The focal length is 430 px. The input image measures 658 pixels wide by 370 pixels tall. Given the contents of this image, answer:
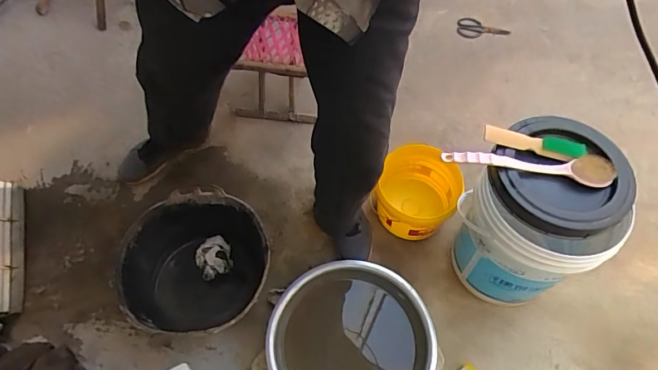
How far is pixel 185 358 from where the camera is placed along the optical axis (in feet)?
3.502

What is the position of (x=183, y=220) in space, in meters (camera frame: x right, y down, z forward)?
(-0.400, 0.098, 1.196)

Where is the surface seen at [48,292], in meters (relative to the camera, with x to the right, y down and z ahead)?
(-0.761, 0.293, 1.178)

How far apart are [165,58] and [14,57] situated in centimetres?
95.5

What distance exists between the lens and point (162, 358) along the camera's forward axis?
1063 mm

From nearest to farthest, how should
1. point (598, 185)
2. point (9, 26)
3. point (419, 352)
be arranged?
point (598, 185) → point (419, 352) → point (9, 26)

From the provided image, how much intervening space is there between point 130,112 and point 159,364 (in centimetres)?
84.3

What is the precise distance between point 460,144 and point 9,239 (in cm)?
137.2

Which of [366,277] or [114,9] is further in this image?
[114,9]

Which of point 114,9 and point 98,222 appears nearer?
point 98,222

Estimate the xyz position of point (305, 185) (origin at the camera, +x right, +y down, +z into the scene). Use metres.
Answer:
(-0.074, 0.003, 1.363)

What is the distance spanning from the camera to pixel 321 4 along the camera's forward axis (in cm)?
62.5

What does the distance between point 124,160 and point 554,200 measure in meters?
1.193

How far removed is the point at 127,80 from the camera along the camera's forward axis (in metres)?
1.511

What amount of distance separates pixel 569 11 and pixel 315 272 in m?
1.507

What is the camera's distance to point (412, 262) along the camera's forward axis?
1.217 m

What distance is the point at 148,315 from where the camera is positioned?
1091 mm

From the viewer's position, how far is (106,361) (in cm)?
106.4

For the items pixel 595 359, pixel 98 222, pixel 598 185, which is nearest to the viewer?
pixel 598 185

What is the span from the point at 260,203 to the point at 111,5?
915 millimetres

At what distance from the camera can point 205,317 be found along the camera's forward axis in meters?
1.143

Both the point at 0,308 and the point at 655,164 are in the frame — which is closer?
the point at 0,308

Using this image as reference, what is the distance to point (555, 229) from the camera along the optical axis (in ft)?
2.792
